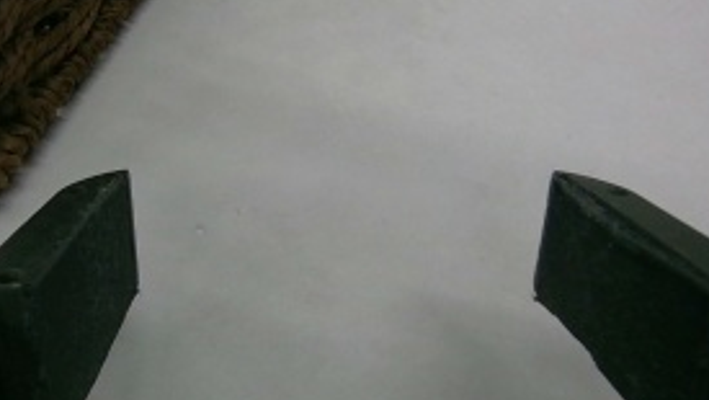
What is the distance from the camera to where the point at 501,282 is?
0.425 ft

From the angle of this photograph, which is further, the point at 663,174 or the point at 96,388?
the point at 663,174

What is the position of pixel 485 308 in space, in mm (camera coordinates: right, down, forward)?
(27, 23, 125)

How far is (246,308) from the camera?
0.382 feet

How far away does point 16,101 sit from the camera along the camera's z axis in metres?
0.12

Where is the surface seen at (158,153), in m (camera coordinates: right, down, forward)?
(-0.049, -0.012, 0.135)

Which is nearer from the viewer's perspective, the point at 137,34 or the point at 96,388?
the point at 96,388

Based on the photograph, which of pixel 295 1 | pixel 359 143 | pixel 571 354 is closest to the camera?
pixel 571 354

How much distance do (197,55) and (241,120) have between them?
0.03 metres

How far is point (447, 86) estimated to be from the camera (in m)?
0.16

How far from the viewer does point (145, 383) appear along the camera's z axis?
0.10 meters

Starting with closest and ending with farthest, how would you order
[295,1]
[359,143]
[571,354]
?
[571,354], [359,143], [295,1]

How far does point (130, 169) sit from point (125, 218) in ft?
0.17

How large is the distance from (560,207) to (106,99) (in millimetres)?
114

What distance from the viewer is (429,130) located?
6.02 inches

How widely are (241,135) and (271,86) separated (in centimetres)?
2.0

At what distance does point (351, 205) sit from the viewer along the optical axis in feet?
0.44

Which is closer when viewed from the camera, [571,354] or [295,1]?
[571,354]

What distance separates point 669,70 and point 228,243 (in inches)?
5.74

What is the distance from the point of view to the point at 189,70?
153mm

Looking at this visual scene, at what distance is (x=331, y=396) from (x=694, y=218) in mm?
102

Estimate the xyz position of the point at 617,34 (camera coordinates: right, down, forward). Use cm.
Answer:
(8.4, -5.4, 18.9)

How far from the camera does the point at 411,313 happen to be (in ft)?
0.40
